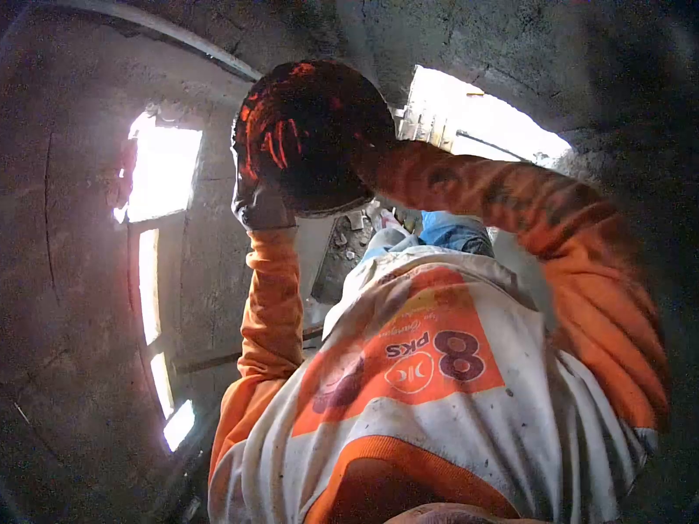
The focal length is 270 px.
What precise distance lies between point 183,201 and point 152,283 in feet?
0.708

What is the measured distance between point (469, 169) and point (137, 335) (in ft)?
2.446

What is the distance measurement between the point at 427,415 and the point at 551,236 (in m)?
0.178

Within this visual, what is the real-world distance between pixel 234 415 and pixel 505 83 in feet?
3.425

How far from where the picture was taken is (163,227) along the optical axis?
1.673ft

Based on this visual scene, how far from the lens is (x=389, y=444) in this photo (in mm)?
123

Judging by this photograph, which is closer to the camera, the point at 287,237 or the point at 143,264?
the point at 287,237

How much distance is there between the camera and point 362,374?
208mm

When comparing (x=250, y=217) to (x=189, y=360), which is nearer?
(x=250, y=217)

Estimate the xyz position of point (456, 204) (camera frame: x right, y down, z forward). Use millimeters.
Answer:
(104, -57, 244)

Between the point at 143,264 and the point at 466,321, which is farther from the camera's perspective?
the point at 143,264

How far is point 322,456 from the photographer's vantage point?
15.0 cm

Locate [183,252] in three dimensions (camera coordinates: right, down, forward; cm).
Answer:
(-44.8, -2.9, 62.4)

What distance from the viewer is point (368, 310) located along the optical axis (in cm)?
31.8

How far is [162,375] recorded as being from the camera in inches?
25.09

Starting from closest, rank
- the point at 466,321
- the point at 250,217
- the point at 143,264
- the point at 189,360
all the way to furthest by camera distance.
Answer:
1. the point at 466,321
2. the point at 250,217
3. the point at 143,264
4. the point at 189,360

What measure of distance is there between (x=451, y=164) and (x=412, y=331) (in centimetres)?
16.5

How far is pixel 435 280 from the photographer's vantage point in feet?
1.063

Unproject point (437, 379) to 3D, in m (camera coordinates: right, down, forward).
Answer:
(0.063, 0.084, 0.173)

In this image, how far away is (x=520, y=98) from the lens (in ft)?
2.096

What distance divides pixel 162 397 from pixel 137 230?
1.916 feet

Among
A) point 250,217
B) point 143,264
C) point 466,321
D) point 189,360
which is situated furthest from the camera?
point 189,360

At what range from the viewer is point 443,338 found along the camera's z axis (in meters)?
0.206
